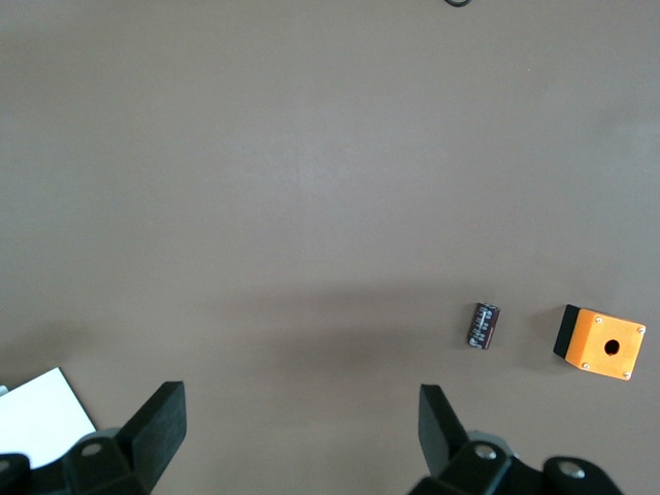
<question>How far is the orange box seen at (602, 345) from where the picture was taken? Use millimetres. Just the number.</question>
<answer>530</answer>
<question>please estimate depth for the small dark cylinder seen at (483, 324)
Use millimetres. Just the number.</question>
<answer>561</answer>
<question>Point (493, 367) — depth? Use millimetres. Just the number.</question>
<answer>594</answer>
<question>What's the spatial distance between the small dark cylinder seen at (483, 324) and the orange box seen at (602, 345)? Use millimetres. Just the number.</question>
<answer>155</answer>
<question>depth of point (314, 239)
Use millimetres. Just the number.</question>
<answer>576</answer>
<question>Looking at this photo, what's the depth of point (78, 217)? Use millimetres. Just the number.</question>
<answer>572</answer>
